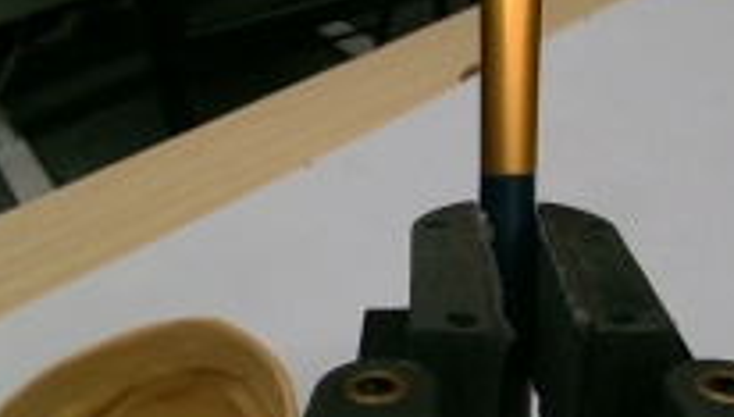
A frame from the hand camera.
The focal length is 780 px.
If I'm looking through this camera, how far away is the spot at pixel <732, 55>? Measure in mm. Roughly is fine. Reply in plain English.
420 millimeters.
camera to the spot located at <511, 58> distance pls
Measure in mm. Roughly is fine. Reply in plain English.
Estimated at 92 millimeters.
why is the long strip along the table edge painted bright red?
It isn't red; it's pale wood-coloured
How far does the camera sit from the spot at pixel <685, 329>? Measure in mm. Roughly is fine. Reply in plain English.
Somewhere near 276 millimeters.
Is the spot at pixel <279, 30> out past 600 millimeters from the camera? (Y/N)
Y
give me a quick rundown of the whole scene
Two dark gripper jaws are around an upright slim rod, gold on top and dark blue below. A tan, wood-coloured bowl is partly in view at the lower left. The work surface is white with a pale wood-coloured strip along its edge, and the background behind it is dark.
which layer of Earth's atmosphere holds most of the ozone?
The stratosphere
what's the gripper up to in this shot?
Gripping or releasing a slim two-tone rod
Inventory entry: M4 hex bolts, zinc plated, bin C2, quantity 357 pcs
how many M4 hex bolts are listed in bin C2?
The entry lists 357 pcs of M4 hex bolts.
